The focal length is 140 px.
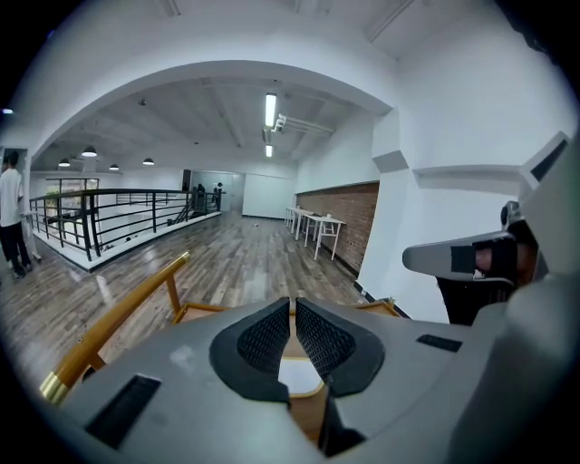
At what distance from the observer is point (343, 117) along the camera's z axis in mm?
2289

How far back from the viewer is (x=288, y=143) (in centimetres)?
437.3

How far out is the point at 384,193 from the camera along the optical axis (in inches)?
52.74

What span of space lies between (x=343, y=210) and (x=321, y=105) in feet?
7.56

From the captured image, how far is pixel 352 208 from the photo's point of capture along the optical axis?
2241 millimetres

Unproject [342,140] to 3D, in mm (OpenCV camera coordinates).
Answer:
(991, -1835, 2391)

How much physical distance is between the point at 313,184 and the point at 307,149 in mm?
1733

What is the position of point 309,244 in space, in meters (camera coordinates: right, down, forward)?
(0.415, 0.308, 3.392)

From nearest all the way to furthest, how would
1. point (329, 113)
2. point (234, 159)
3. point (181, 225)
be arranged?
1. point (329, 113)
2. point (181, 225)
3. point (234, 159)

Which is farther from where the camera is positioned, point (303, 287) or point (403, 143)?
point (303, 287)

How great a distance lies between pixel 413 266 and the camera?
0.365 feet

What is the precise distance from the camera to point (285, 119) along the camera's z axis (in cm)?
244.0

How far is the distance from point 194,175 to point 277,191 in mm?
3721

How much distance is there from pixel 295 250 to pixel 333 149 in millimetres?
2397

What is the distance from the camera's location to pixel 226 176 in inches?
206.95

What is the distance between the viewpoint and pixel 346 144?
7.324ft

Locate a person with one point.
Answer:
[11, 218]

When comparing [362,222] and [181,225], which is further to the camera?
[181,225]
